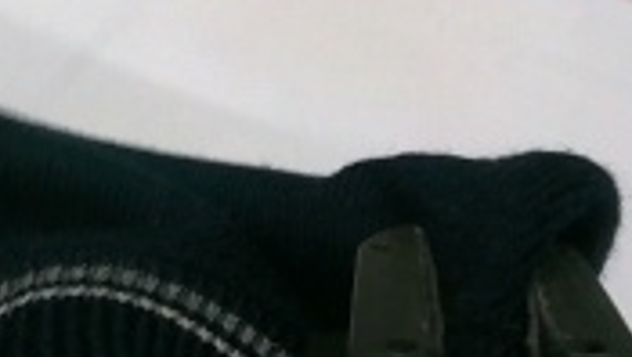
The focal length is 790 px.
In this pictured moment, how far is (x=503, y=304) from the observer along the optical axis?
92 millimetres

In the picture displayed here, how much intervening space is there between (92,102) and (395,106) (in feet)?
0.26

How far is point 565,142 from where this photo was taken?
0.22 m

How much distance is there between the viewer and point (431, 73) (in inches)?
9.16

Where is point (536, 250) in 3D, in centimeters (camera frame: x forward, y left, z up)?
(10.1, -2.9, -0.9)

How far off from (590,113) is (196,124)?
0.11 metres

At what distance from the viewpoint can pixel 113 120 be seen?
0.21 m

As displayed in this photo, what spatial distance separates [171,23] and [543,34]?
11.4 cm

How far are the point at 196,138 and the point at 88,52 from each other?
4.3 centimetres

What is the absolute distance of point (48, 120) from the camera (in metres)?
0.21

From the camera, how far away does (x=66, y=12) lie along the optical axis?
0.772ft

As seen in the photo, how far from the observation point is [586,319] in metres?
0.08

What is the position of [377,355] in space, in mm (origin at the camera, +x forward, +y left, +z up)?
(78, -6, -18)

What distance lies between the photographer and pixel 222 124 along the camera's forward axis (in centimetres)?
21.2

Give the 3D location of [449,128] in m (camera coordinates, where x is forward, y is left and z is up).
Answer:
(0.219, -0.037, 0.014)

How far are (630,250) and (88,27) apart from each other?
0.523ft

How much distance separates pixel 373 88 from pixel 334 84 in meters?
0.01

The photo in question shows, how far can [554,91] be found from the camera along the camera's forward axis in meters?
0.23
